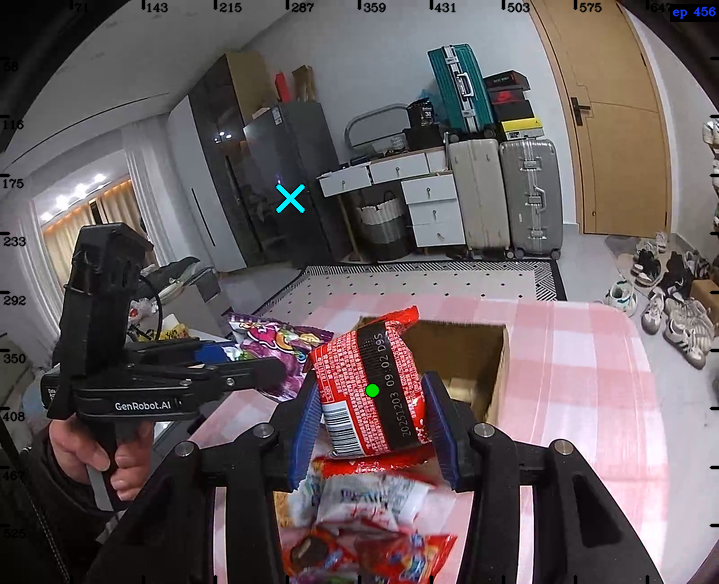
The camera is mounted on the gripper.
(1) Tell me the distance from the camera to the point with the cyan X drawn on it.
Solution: 2.17 m
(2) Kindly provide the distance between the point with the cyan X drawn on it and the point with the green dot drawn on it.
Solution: 2.40 m
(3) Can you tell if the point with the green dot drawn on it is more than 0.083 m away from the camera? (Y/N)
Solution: Y
